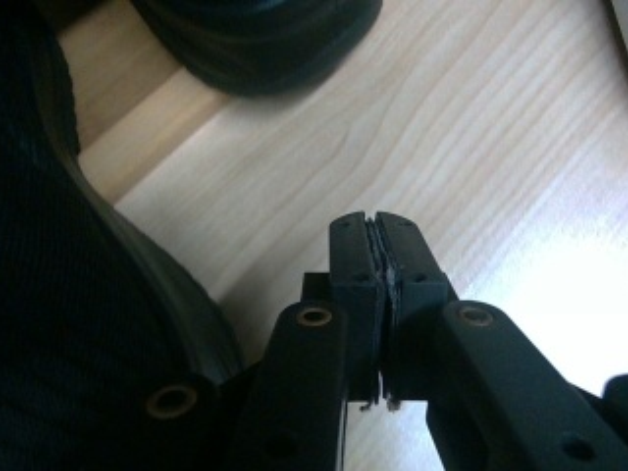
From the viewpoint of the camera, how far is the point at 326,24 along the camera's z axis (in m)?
0.14

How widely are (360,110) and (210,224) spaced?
7.7cm

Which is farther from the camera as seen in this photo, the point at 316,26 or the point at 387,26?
the point at 387,26

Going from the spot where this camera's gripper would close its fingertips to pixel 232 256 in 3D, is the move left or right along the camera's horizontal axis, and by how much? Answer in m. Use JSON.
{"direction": "left", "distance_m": 0.045}

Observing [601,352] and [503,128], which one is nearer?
[601,352]

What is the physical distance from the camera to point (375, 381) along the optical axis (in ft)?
0.27

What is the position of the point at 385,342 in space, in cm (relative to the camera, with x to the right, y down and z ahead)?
(1.4, 2.1, 8.2)

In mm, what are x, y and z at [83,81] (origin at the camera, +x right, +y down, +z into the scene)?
(-98, -66, 185)

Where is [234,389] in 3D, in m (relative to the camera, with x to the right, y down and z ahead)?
(-0.012, 0.023, 0.065)

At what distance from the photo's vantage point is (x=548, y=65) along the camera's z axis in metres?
0.18

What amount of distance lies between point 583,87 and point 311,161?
121 mm

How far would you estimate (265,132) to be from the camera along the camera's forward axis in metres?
0.18

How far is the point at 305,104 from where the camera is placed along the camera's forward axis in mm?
181

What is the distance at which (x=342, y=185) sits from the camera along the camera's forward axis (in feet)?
0.56

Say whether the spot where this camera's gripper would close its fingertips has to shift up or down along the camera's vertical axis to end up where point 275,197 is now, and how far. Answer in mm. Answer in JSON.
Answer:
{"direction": "up", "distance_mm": 23}

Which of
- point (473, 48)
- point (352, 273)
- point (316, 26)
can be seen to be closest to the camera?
point (352, 273)

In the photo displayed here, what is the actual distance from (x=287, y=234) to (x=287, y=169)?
27 millimetres

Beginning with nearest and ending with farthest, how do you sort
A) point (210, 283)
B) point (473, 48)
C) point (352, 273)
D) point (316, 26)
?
point (352, 273), point (316, 26), point (210, 283), point (473, 48)

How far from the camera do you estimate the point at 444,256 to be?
6.35 inches

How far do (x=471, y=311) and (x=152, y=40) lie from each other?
0.593 feet

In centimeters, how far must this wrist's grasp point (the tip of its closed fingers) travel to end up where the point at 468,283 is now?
6.4

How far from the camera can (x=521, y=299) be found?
0.16 m

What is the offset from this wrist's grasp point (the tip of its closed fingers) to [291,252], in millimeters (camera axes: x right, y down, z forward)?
(-22, -1, 52)

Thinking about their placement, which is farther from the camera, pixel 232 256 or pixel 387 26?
pixel 387 26

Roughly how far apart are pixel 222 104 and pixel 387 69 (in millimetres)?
72

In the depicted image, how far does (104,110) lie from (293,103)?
78 millimetres

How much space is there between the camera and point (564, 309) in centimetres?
15.4
